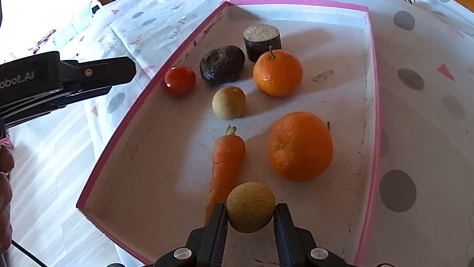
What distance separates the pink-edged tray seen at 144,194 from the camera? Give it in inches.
6.4in
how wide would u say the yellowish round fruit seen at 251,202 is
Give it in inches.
1.0in
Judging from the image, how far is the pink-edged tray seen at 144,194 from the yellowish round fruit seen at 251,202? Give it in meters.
0.098m
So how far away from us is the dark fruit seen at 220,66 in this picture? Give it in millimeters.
188mm
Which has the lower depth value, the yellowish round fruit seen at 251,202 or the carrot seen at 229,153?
the yellowish round fruit
